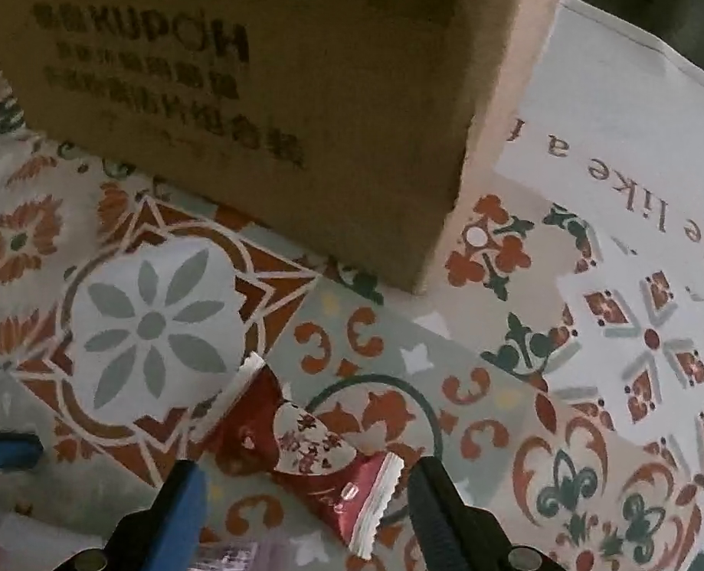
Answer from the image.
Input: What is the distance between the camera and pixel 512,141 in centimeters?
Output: 23 cm.
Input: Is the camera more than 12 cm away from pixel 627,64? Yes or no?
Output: Yes.
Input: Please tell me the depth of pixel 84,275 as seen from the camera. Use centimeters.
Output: 17 cm.
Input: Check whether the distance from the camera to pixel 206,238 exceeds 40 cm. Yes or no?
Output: No.
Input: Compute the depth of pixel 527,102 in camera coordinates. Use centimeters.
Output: 25 cm.
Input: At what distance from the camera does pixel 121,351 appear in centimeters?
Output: 16 cm.
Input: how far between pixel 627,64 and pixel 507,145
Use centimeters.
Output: 18 cm.
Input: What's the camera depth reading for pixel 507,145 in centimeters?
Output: 22 cm.
